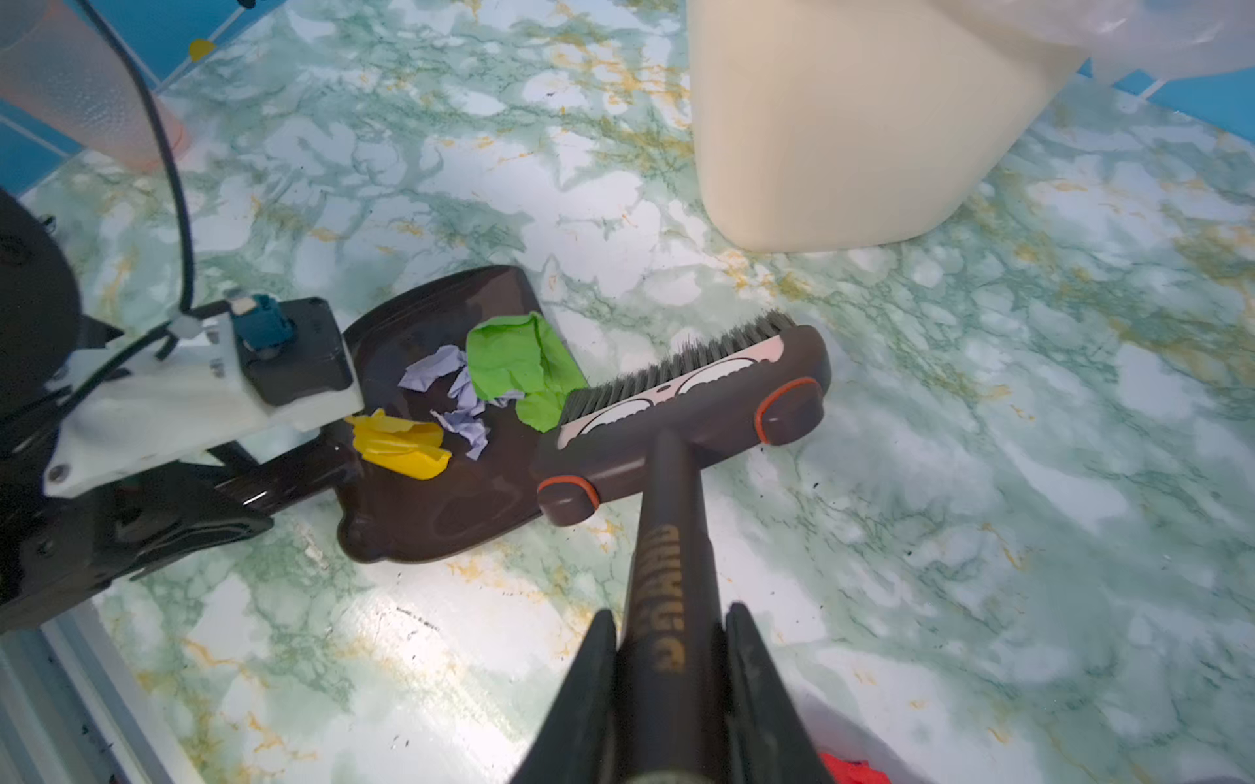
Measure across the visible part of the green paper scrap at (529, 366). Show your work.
Physical size ~ 5.8 cm
Opposite edges: (480, 398), (563, 345)
Apparent size = sqrt((563 - 480)**2 + (398 - 345)**2) = 98 px
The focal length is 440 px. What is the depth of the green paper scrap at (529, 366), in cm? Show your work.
Depth = focal length * physical size / apparent size = 440 * 5.8 / 98 = 26.0 cm
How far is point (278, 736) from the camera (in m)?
0.233
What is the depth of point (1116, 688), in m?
0.218
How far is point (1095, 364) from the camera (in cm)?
27.4
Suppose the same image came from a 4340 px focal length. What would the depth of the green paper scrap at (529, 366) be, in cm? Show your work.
Depth = focal length * physical size / apparent size = 4340 * 5.8 / 98 = 256.9 cm
